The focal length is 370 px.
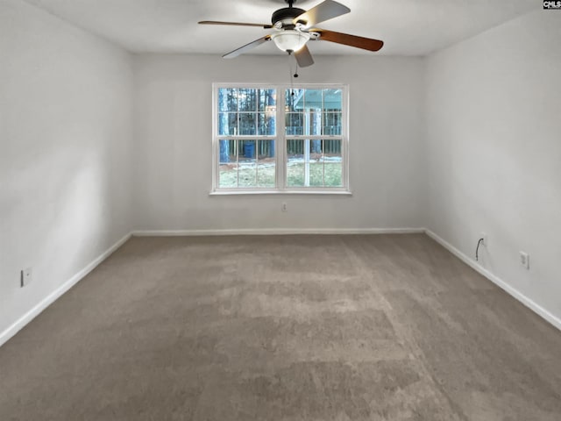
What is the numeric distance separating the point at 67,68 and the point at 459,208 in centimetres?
415

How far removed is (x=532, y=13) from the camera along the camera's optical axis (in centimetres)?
284

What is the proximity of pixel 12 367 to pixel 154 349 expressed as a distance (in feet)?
2.50

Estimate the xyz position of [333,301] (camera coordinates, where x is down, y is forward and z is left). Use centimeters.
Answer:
(73, 297, -43)

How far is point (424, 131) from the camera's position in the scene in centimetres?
497

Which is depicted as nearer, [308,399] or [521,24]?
[308,399]

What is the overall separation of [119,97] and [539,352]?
15.3 feet

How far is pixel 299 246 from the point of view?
4.55 meters

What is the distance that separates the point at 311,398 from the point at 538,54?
115 inches

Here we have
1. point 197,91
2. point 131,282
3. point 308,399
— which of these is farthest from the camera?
point 197,91

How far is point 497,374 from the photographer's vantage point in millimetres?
2002

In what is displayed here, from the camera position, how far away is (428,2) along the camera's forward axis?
2.88 metres

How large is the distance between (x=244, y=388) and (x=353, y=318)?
3.45ft

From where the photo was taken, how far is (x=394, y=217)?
5141mm

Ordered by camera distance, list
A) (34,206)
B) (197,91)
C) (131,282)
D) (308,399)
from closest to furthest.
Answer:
1. (308,399)
2. (34,206)
3. (131,282)
4. (197,91)

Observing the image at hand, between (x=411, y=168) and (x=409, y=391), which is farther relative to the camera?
(x=411, y=168)

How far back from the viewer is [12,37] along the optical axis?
251cm

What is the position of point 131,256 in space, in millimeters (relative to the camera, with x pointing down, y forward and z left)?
(520, 4156, 1680)

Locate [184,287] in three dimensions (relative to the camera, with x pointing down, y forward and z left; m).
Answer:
(0.69, 3.29, 0.86)

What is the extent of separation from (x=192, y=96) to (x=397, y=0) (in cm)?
291

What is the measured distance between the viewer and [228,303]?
2959mm

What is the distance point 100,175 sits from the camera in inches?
156

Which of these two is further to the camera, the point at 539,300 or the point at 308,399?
the point at 539,300
